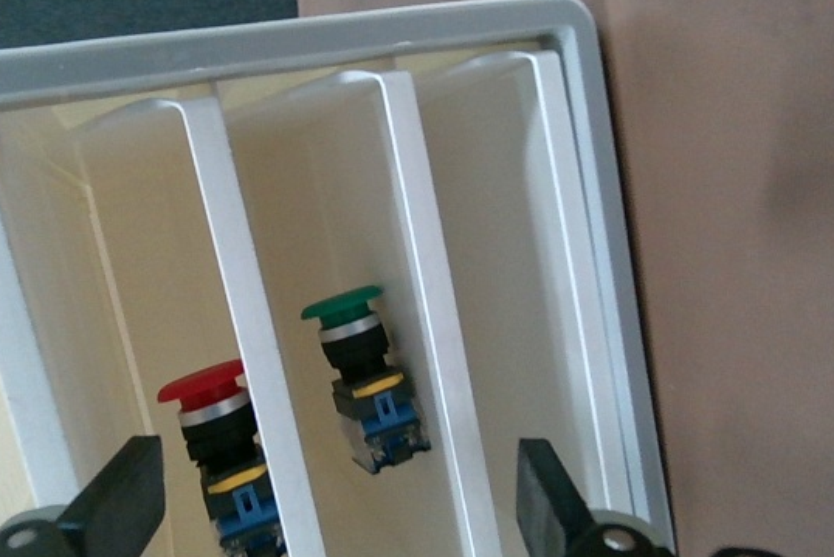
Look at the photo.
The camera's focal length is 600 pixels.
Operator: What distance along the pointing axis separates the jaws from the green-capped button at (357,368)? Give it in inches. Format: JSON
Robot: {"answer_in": 4.0}
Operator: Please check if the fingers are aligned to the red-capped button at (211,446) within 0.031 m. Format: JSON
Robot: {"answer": false}
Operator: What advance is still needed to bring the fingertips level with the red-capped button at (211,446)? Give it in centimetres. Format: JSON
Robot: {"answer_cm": 6.6}
